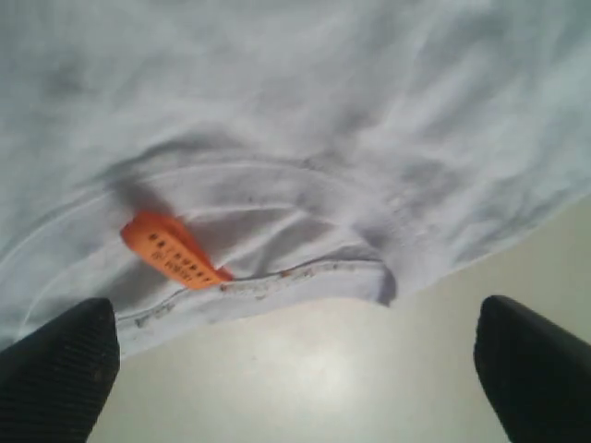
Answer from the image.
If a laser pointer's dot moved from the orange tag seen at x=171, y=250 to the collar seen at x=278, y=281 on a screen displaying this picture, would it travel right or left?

right

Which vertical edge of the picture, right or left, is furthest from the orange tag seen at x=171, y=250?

right

